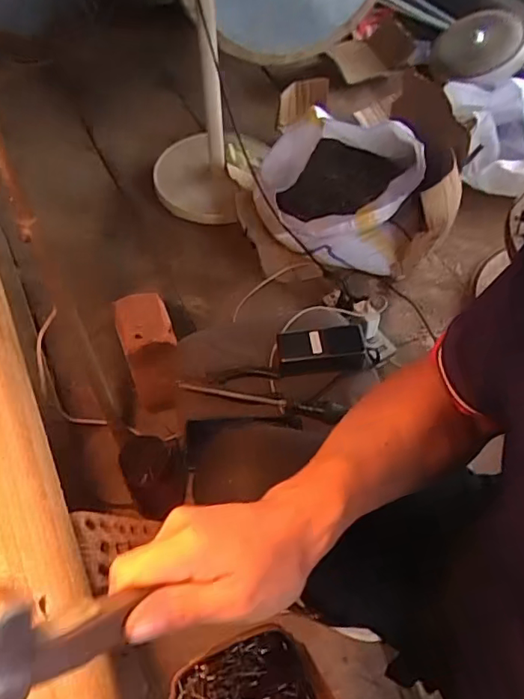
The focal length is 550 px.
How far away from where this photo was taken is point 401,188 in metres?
1.058

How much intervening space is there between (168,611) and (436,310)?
102.0cm

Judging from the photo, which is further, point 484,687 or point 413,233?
point 413,233

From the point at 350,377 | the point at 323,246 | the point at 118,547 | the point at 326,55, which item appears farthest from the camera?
the point at 326,55

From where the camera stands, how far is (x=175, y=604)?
0.305m

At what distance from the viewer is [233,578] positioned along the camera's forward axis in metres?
0.312

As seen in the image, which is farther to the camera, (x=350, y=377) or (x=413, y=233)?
(x=413, y=233)

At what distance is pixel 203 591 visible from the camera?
1.023 feet

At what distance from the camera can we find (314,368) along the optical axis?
834 millimetres

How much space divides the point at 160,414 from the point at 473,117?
38.54 inches

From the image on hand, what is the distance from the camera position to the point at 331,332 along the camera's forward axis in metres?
0.813

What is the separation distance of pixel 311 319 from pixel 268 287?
0.314 m

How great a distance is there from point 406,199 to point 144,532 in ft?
2.561

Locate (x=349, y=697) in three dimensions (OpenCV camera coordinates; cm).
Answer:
(12.5, 49.8, 78.5)

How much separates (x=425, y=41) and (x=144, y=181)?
0.978 metres

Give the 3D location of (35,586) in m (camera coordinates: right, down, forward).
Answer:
(-0.164, 0.172, 0.398)

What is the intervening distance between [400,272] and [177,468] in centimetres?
67.8

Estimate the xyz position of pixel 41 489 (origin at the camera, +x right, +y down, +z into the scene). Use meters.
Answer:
(-0.198, 0.126, 0.493)

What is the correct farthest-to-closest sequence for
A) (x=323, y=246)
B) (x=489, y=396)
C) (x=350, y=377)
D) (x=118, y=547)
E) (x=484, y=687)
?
(x=323, y=246), (x=350, y=377), (x=118, y=547), (x=484, y=687), (x=489, y=396)

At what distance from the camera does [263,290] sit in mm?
1198

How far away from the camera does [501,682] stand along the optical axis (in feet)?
1.294

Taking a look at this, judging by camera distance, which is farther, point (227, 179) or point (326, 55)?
point (326, 55)

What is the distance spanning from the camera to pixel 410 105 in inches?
48.62
